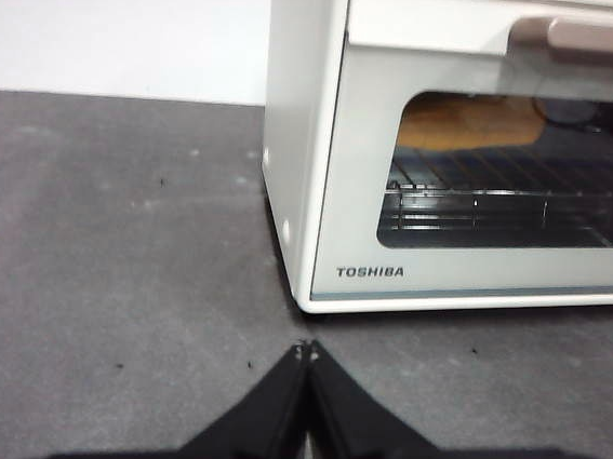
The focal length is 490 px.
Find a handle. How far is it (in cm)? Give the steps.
Pixel: (569, 40)
Endpoints: (575, 62), (579, 20)
Size in pixels = √((579 − 575)² + (62 − 20)²) = 42 px
Physical size ≈ 1.7 cm
Depth = focal length × physical size / size in pixels = 490 × 1.7 / 42 = 19.8 cm
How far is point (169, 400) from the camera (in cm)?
25.8
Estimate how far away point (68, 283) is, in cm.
32.8
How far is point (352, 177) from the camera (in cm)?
24.7
